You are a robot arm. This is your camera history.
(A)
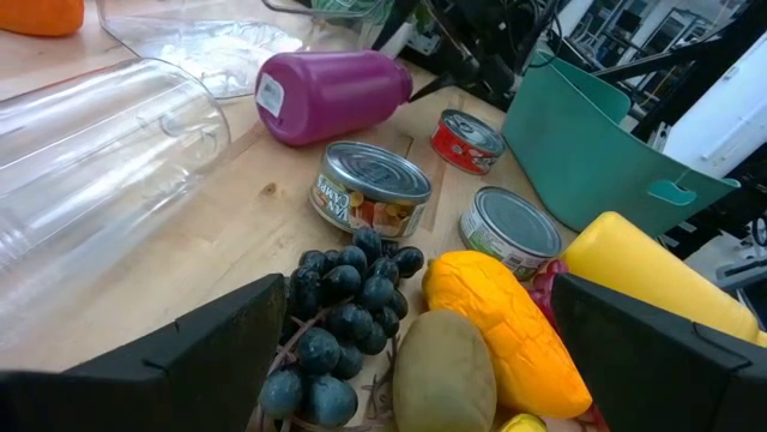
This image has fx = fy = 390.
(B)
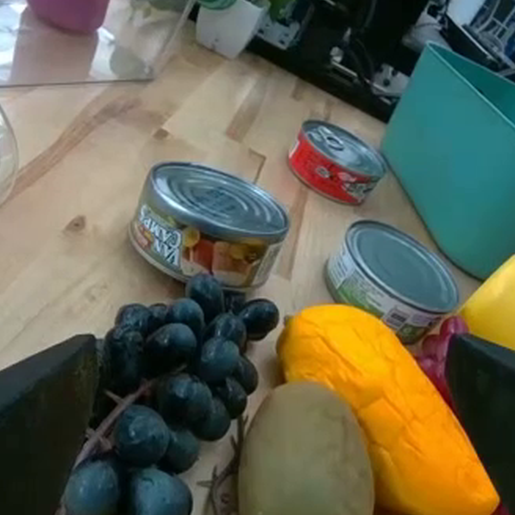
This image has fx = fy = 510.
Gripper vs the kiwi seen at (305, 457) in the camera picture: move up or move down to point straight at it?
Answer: down
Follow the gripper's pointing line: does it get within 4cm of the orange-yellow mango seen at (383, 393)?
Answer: No.
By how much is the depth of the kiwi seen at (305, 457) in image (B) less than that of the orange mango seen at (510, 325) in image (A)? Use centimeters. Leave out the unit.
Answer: 3.5
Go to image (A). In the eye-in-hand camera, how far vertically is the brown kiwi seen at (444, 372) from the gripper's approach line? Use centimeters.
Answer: down: 6.8
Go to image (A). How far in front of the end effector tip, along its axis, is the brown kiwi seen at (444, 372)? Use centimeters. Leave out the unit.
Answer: 4.3
